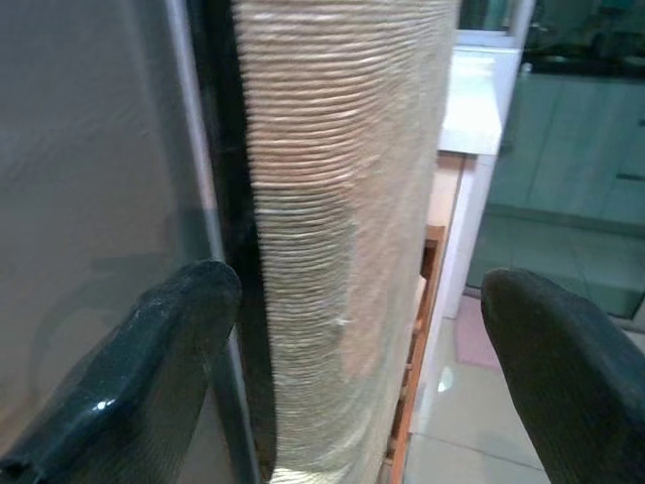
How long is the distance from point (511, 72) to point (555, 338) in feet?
3.35

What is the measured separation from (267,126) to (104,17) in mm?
41

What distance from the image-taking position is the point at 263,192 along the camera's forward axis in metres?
0.09

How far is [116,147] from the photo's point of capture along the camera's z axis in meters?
0.10

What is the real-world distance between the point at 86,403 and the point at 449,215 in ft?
2.00

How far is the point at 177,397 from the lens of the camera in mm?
70

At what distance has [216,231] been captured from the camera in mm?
111

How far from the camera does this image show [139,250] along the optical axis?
10.9cm

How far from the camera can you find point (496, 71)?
0.93 metres

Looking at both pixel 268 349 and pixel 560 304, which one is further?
pixel 268 349

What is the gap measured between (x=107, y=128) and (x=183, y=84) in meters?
0.02

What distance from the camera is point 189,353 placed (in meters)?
0.07

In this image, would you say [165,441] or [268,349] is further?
[268,349]

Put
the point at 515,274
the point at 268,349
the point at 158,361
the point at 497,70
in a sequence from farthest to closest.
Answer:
the point at 497,70
the point at 268,349
the point at 515,274
the point at 158,361

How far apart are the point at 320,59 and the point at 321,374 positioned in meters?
0.09

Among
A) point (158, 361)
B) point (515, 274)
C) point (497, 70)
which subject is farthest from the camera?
point (497, 70)

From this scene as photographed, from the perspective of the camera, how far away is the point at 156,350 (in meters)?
0.06

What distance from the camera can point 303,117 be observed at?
0.08 m

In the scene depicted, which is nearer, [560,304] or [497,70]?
[560,304]

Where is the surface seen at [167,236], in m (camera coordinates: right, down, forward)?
(-0.042, -0.002, 0.111)

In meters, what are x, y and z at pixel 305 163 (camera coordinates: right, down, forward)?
(-0.003, -0.017, 0.086)

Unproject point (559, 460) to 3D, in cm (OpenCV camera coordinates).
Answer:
(4.2, 3.8, 7.1)

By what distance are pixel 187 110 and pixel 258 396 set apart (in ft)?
0.29
